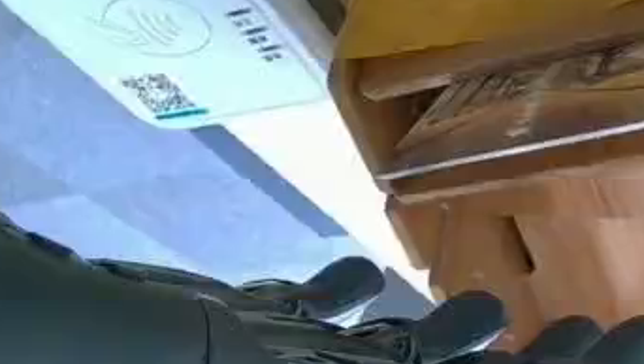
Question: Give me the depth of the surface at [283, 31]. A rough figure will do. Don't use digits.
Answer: Twenty-three centimetres

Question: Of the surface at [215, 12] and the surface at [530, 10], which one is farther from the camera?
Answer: The surface at [215, 12]

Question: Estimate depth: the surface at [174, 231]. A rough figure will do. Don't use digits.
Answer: Two hundred thirty-one centimetres

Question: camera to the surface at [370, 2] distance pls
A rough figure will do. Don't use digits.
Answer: Nineteen centimetres

